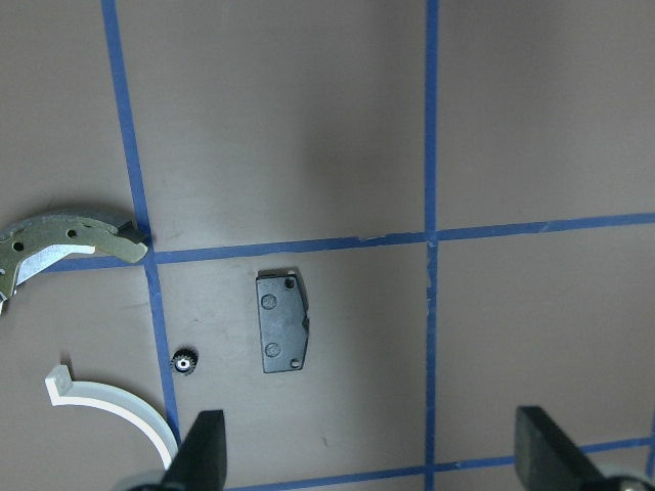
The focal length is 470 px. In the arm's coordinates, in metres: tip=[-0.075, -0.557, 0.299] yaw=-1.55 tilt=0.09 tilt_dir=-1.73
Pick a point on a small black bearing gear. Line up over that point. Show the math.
Small black bearing gear: at (185, 358)
Going straight down, the gripper lands at: (318, 273)
Error right in the picture ≈ -0.122 m
Error up in the picture ≈ -0.072 m
Picture right, in the arm's axes = (cos(yaw), sin(yaw)) = (cos(-1.55), sin(-1.55)) = (0.021, -1.000)
Picture up, in the arm's axes = (-sin(yaw), cos(yaw)) = (1.000, 0.021)
Move = error right * picture right + error up * picture up = -0.122 * (0.021, -1.000) + (-0.072) * (1.000, 0.021) = (-0.075, 0.120) m
Goal = tip + move = (-0.075, -0.557) + (-0.075, 0.120) = (-0.150, -0.437) m
Length of the move = sqrt((-0.075)^2 + 0.120^2) = 0.142 m
Lined up already (within 0.02 m)? 0.142 >= 0.02, so no
